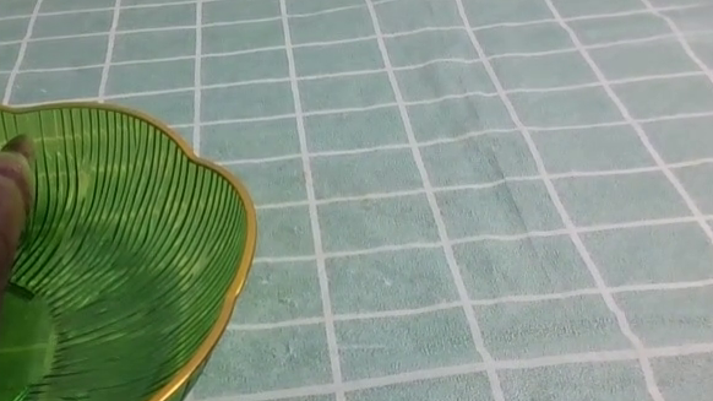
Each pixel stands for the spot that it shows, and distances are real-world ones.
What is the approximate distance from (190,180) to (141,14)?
0.27 metres

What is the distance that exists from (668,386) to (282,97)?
25.9cm

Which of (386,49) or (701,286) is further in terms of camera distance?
(386,49)

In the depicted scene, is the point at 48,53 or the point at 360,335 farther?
the point at 48,53

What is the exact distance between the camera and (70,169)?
44.7 cm

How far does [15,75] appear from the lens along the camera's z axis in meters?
0.58

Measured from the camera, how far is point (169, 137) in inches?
16.70

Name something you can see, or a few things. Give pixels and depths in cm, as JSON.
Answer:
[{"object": "green plate", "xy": [154, 202], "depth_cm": 42.4}]

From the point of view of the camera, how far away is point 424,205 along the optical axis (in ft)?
1.48

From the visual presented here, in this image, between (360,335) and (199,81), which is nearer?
(360,335)

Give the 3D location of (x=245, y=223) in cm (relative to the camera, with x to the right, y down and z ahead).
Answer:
(-3.7, 0.8, 36.5)

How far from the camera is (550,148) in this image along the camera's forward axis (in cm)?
48.2

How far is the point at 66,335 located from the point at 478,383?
0.14 metres

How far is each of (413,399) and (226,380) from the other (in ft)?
0.20

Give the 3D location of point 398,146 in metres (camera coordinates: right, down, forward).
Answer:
(0.019, -0.024, 0.493)

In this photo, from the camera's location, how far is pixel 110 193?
43.8 cm

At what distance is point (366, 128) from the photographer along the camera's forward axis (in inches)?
20.14

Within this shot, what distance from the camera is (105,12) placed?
0.66m
